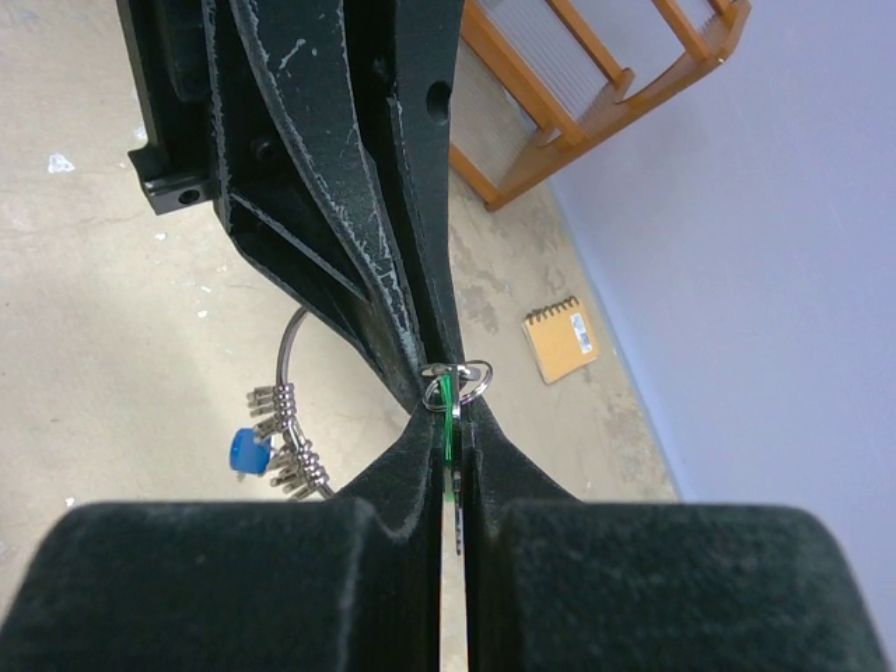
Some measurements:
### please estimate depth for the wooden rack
Approximately 57.5 cm.

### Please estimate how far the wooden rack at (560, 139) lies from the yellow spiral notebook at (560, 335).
Approximately 22.8 cm.

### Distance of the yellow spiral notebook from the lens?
Approximately 67.4 cm.

